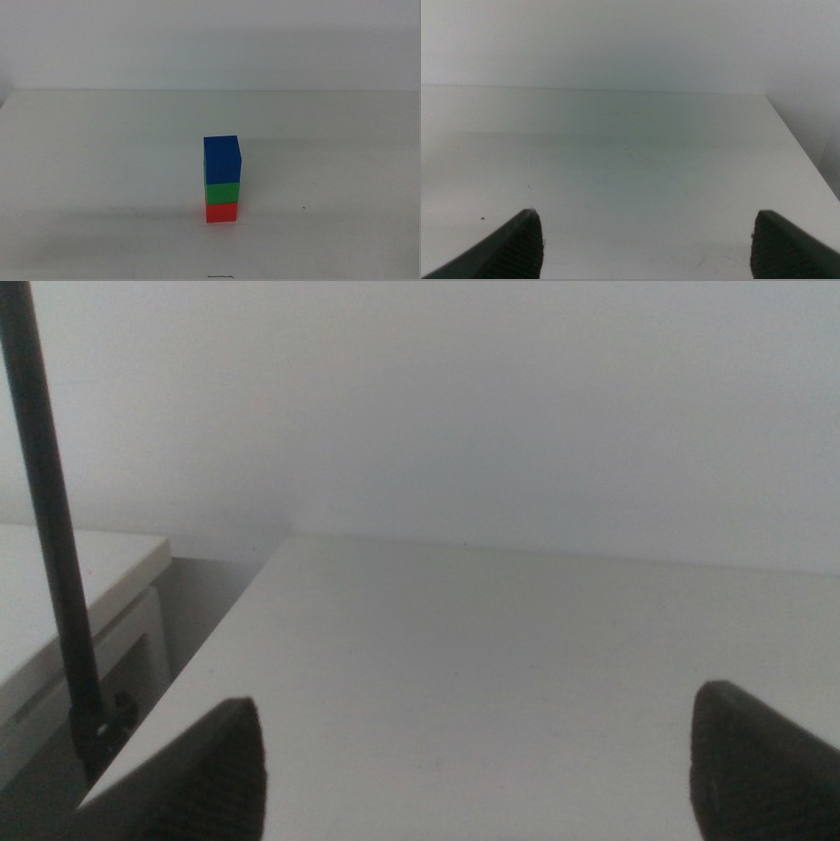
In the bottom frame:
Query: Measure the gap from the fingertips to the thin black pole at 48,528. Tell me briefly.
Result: 400 millimeters, roughly.
